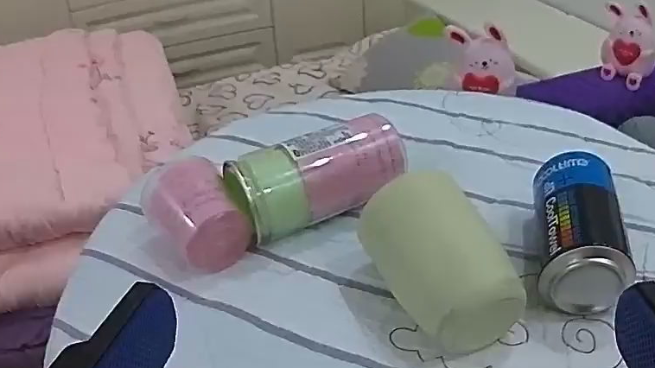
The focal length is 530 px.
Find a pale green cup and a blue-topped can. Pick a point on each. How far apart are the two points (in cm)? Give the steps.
Pale green cup: pixel (425, 237), depth ≈ 31.0 cm
Blue-topped can: pixel (588, 268), depth ≈ 30.1 cm
Offset in the image plane ≈ 10.1 cm
Depth offset = 31.0 - 30.1 = 0.9 cm
Straight-line distance = sqrt(offset in the image plane^2 + depth offset^2) = sqrt(10.1^2 + 0.9^2) = 10.1 cm
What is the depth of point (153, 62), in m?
1.30
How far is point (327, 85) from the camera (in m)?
1.60
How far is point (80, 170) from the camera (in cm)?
78.2
